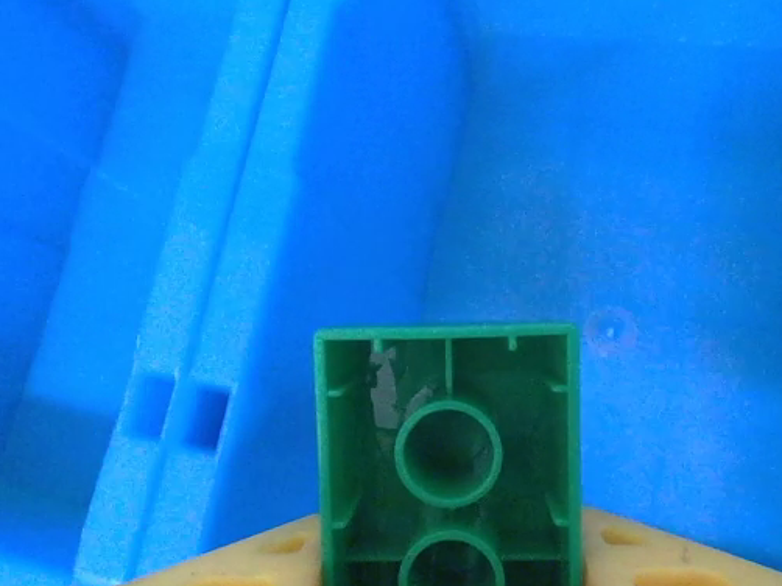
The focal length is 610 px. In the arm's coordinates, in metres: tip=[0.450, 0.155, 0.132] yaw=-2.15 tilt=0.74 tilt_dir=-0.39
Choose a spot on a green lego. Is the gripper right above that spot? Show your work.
Green lego: pixel (449, 466)
Going straight down, the gripper lands at: (454, 541)
Error right in the picture ~ 0.002 m
Error up in the picture ~ 0.012 m
Picture right, in the arm's axes = (cos(yaw), sin(yaw)) = (cos(-2.15), sin(-2.15)) = (-0.547, -0.837)
Picture up, in the arm's axes = (-sin(yaw), cos(yaw)) = (0.837, -0.547)
Move = error right * picture right + error up * picture up = 0.002 * (-0.547, -0.837) + 0.012 * (0.837, -0.547) = (0.009, -0.008) m
Goal = tip + move = (0.450, 0.155) + (0.009, -0.008) = (0.459, 0.147) m
Length of the move = sqrt(0.009**2 + (-0.008)**2) = 0.012 m
Lined up (within 0.02 m)? 0.012 < 0.02, so yes
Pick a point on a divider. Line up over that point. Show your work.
Divider: pixel (243, 295)
Going straight down, the gripper lands at: (454, 541)
Error right in the picture ~ -0.035 m
Error up in the picture ~ 0.041 m
Picture right, in the arm's axes = (cos(yaw), sin(yaw)) = (cos(-2.15), sin(-2.15)) = (-0.547, -0.837)
Picture up, in the arm's axes = (-sin(yaw), cos(yaw)) = (0.837, -0.547)
Move = error right * picture right + error up * picture up = -0.035 * (-0.547, -0.837) + 0.041 * (0.837, -0.547) = (0.053, 0.007) m
Goal = tip + move = (0.450, 0.155) + (0.053, 0.007) = (0.503, 0.162) m
Length of the move = sqrt(0.053**2 + 0.007**2) = 0.053 m
Lined up to begin with (within 0.02 m)? 0.053 >= 0.02, so no
